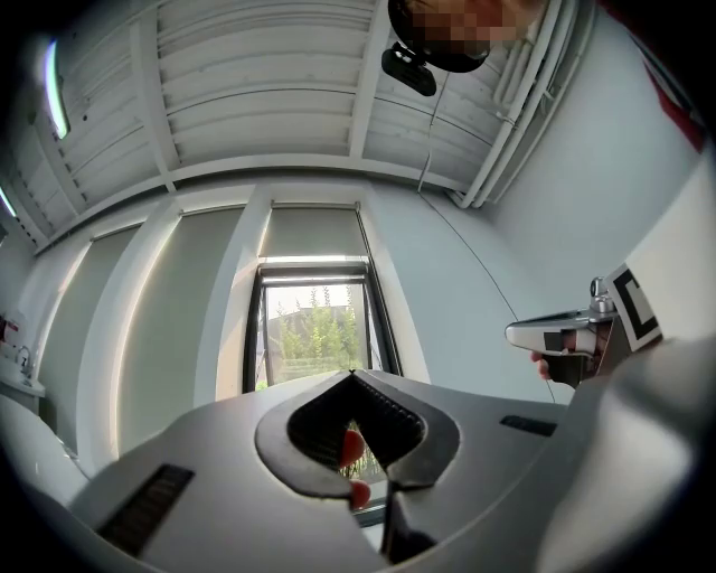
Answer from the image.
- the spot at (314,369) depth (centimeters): 102.2
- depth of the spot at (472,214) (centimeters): 155.0
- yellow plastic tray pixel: Not found
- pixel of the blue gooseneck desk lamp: Not in this picture
